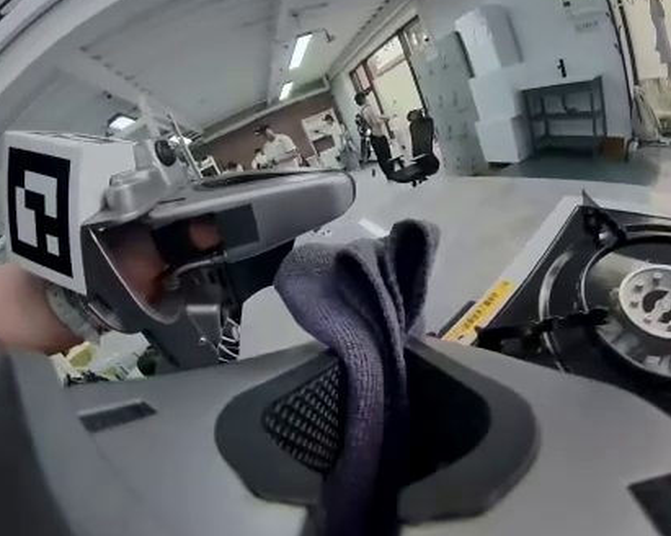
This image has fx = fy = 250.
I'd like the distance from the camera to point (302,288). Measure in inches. 3.5 inches
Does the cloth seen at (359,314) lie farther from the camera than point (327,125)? no
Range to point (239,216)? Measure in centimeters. 11.9 centimeters
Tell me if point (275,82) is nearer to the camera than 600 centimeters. yes
